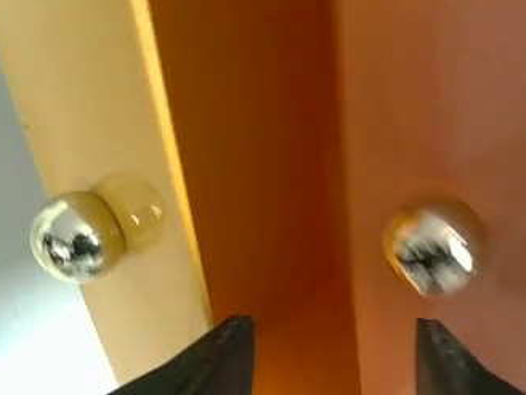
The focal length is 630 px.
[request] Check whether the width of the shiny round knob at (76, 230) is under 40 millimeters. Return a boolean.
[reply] True
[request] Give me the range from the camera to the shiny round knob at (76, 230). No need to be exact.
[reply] 157 millimeters.
